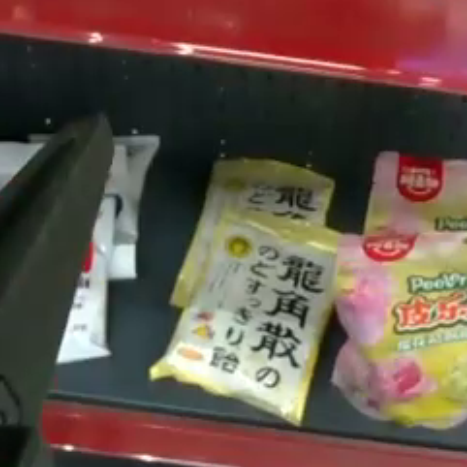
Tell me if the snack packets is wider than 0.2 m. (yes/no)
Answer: No.
